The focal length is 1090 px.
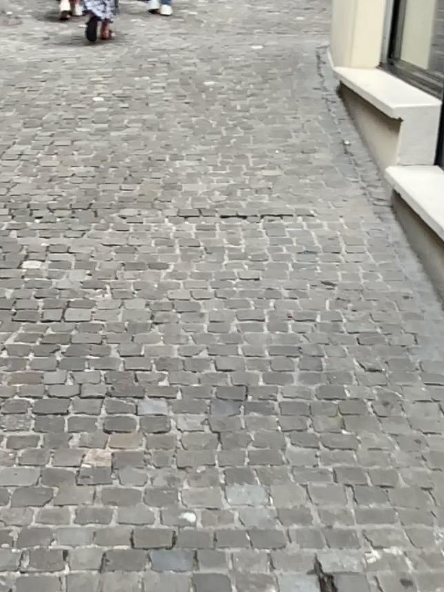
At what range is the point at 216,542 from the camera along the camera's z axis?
255cm

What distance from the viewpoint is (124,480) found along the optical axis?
2813 mm

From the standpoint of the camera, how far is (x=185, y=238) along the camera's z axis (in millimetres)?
4646

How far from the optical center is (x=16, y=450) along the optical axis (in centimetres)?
294

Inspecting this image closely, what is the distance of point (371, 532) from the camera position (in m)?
2.62

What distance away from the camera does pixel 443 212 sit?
4206 mm

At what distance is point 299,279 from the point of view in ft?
13.9

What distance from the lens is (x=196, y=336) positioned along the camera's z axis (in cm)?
371

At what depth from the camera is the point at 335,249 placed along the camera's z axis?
4578 mm
